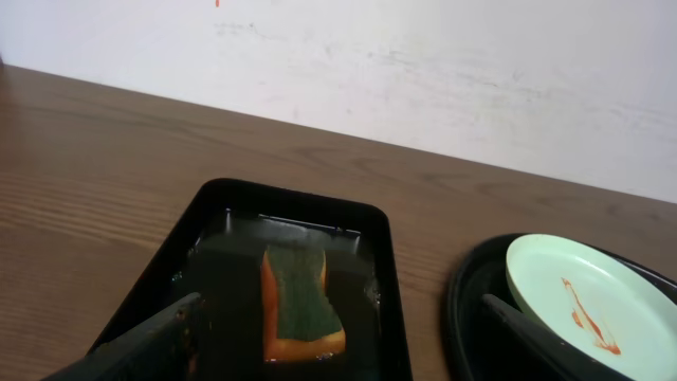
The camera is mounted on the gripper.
Prompt: Which way should the end effector shift to line up with the bright plate at <579, 292>, left or right? Tell me briefly.
Response: Right, no doubt.

Prompt: How far would my fingertips travel in a straight line to get to the small rectangular black tray at <234, 195>? Give it in millimetres. Tell me briefly.
Response: Around 281 mm, I'd say.

Prompt: The bright plate at <579, 292>: still ahead of the fingertips after they advance 360 mm in the direction they face?
Response: No.

